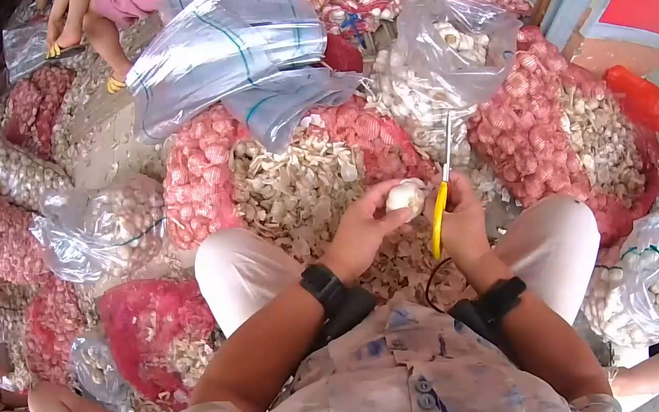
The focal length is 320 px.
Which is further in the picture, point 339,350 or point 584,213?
point 584,213

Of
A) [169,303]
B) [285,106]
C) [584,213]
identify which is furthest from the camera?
[169,303]

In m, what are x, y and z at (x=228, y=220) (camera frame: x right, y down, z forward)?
(-0.243, 0.030, 0.748)

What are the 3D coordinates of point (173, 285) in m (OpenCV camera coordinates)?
(-0.531, 0.249, 0.965)

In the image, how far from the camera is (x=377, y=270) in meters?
0.774

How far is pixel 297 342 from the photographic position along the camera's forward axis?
0.318m

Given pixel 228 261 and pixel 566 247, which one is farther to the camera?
pixel 228 261

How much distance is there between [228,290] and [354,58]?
81.6cm

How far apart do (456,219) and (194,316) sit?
31.12 inches

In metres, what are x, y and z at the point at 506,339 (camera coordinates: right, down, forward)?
(0.212, 0.150, 0.313)

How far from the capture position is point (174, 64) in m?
0.880

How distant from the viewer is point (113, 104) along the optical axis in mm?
1241

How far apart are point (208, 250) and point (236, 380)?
0.235 metres

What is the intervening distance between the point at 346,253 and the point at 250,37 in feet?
2.512

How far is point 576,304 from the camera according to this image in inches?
13.64

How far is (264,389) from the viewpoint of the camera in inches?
11.58

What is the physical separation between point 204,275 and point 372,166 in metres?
0.481

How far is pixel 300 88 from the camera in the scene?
0.671 metres

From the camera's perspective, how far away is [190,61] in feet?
2.889

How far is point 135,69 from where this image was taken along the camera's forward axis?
0.883 m

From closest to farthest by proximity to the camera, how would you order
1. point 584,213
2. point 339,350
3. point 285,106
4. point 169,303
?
point 339,350
point 584,213
point 285,106
point 169,303

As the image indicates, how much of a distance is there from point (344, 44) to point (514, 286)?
0.880 metres

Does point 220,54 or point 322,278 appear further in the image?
point 220,54
